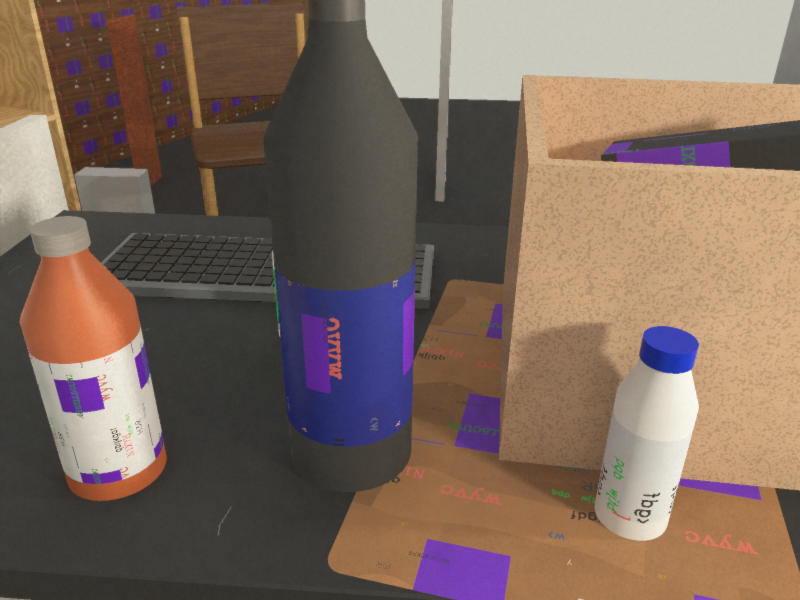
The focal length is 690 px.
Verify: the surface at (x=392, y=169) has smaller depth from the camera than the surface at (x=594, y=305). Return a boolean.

true

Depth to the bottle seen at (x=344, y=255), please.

approximately 15.2 inches

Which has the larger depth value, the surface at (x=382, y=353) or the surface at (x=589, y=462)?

the surface at (x=589, y=462)

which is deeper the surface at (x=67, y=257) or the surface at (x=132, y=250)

the surface at (x=132, y=250)

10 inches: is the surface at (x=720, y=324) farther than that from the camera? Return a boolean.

true

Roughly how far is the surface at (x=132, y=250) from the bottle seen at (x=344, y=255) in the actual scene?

approximately 18.4 inches

